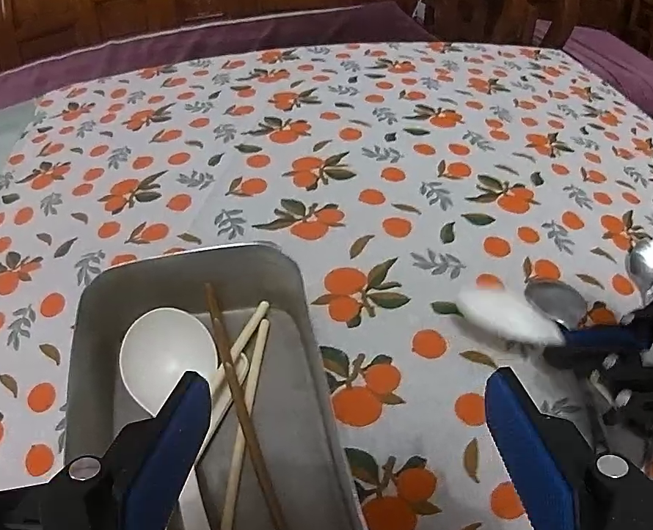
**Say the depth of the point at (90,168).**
15.6 in.

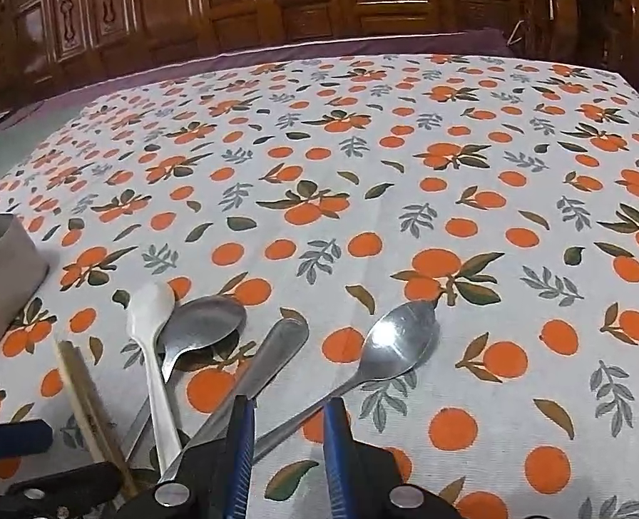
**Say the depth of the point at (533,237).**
9.8 in.

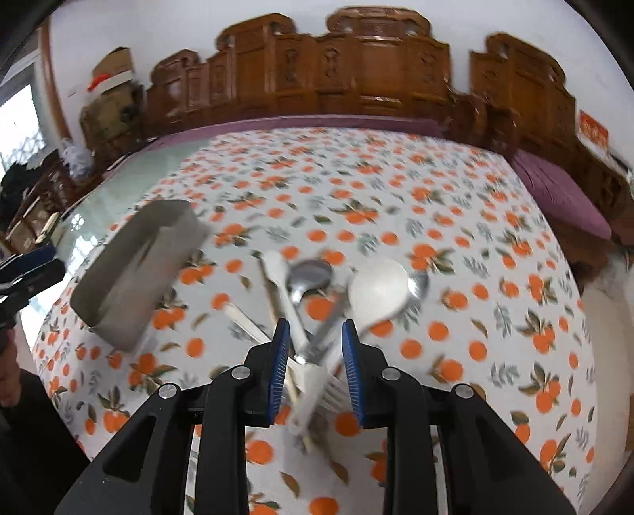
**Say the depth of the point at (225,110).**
47.5 in.

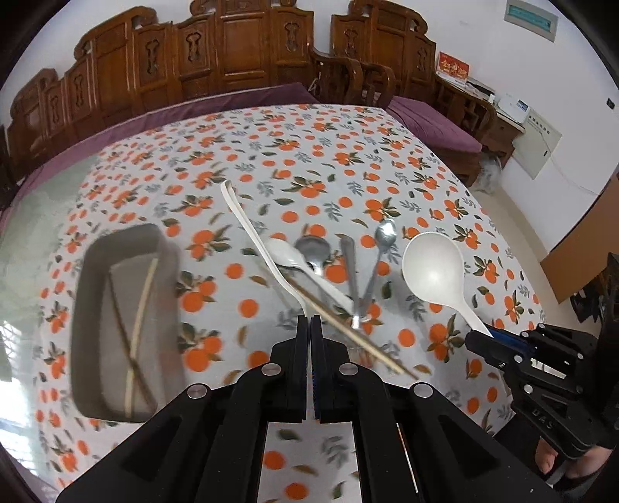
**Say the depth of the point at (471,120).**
35.0 in.

